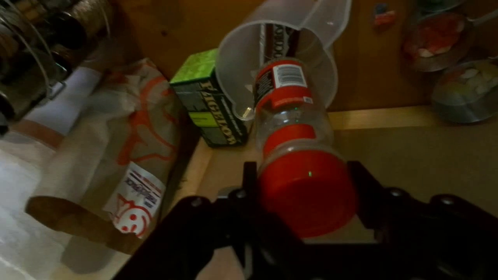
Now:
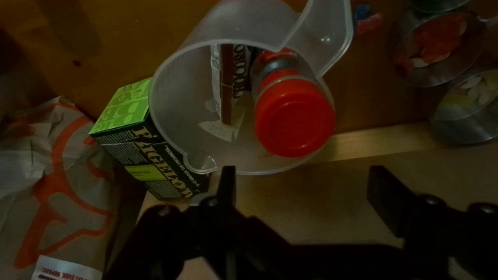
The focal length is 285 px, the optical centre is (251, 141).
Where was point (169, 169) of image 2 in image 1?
[222, 117]
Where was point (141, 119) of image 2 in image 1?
[208, 75]
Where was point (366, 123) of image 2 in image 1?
[380, 102]
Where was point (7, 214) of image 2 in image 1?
[113, 130]
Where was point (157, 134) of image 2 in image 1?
[217, 88]
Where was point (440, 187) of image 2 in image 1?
[429, 152]
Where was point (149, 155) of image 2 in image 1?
[209, 104]
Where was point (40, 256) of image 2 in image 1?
[131, 161]
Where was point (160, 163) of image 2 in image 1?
[215, 111]
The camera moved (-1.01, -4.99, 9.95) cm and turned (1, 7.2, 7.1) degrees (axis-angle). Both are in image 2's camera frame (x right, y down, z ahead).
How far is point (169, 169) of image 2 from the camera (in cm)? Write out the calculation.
Same point in image 1: (222, 117)
Lens distortion: small
Corrected for the turn = (222, 117) rotated by (-1, -7.2, -7.1) degrees = (183, 128)
Disparity in y = 128 - 169 = -41 px
Pixels from centre = 128 - 141 = -13 px
Depth = (focal length * move down - pixels from centre * move ahead) / disparity = (285 * (-4.99) - (-13) * 9.95) / (-41) = (-1422.15 - (-129.35)) / (-41) = -1292.8 / (-41) = 31.5 cm
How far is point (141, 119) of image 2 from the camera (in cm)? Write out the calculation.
Same point in image 1: (208, 75)
Lens distortion: small
Corrected for the turn = (208, 75) rotated by (-1, -7.2, -7.1) degrees = (163, 87)
Disparity in y = 87 - 119 = -32 px
Pixels from centre = 87 - 141 = -54 px
Depth = (focal length * move down - pixels from centre * move ahead) / disparity = (285 * (-4.99) - (-54) * 9.95) / (-32) = (-1422.15 - (-537.3)) / (-32) = -884.85 / (-32) = 27.7 cm
